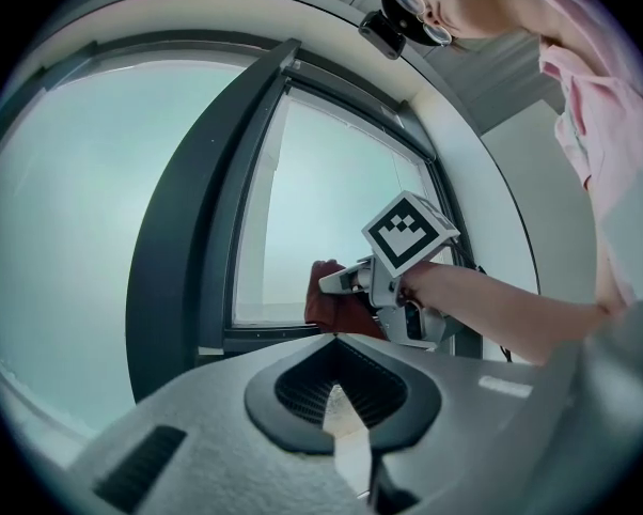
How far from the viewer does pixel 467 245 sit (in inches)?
22.40

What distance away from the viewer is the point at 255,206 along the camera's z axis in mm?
343

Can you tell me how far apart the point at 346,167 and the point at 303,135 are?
0.649 ft

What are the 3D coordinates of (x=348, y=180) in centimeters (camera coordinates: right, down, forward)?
(9.2, -26.6, 51.7)

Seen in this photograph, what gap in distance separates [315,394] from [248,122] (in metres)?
0.474

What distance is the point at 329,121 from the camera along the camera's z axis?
0.593m

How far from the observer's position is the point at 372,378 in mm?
70

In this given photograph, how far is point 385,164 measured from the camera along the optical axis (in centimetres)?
67.2

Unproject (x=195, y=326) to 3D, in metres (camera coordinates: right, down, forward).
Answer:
(-0.155, 0.084, 0.164)

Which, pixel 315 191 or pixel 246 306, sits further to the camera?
pixel 315 191

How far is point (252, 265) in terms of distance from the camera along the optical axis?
0.303 m

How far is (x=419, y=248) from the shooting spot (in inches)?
5.22

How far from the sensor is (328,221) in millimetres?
418

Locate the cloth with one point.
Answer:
(325, 299)

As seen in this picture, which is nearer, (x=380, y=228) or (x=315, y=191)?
(x=380, y=228)

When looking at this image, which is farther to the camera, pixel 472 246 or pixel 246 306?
pixel 472 246

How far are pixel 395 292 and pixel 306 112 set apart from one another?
790mm

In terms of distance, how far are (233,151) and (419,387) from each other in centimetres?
38.0
